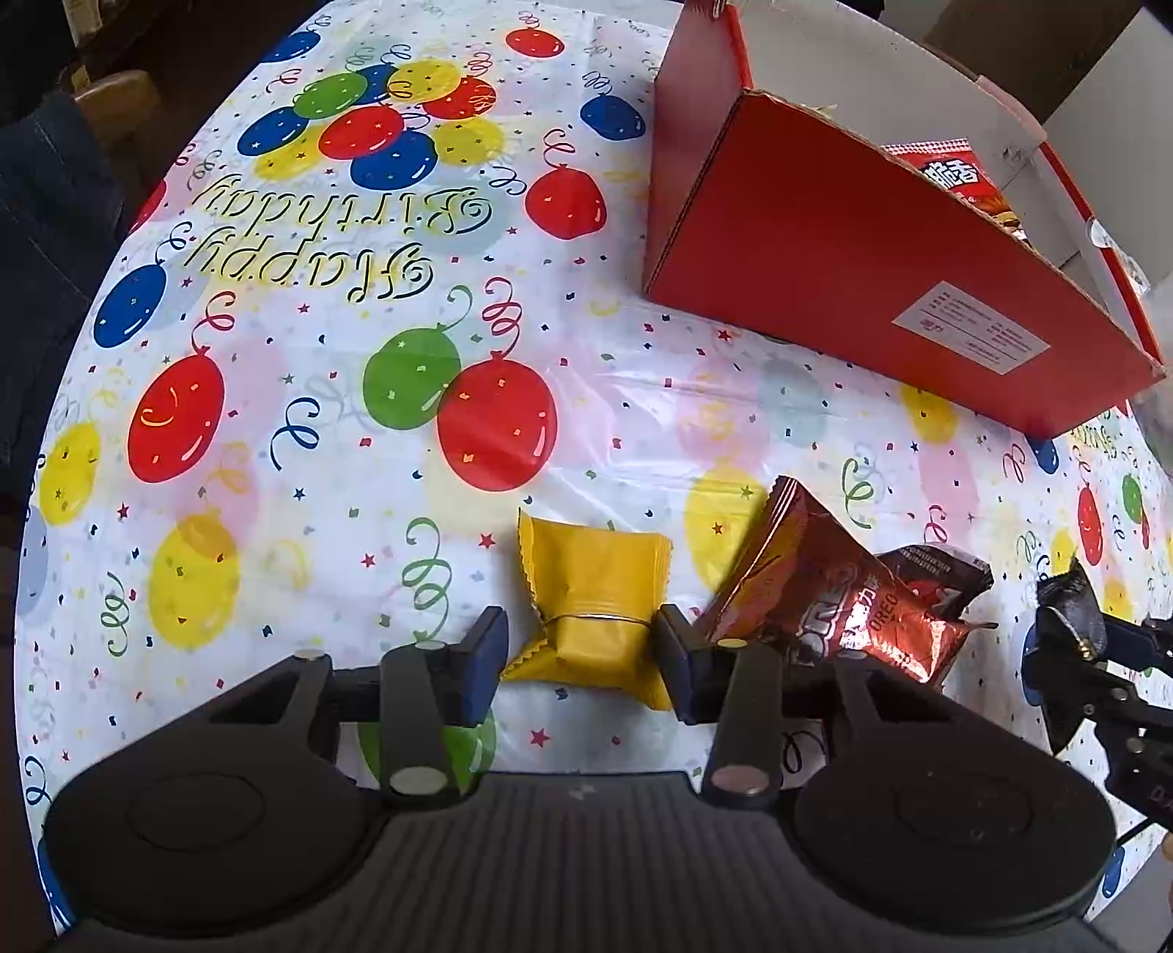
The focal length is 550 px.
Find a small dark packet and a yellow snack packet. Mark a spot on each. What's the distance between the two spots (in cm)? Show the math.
Small dark packet: pixel (946, 577), depth ~ 16.3 cm
Yellow snack packet: pixel (596, 587), depth ~ 15.1 cm
Offset in the image plane ~ 12.7 cm
Depth offset = 16.3 - 15.1 = 1.2 cm
Total distance = sqrt(offset in the image plane**2 + depth offset**2) = sqrt(12.7**2 + 1.2**2) = 12.8 cm
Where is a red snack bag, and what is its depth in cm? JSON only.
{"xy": [804, 590], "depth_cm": 15.0}
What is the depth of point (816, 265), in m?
0.178
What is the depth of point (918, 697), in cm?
7.5
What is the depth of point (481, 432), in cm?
18.7
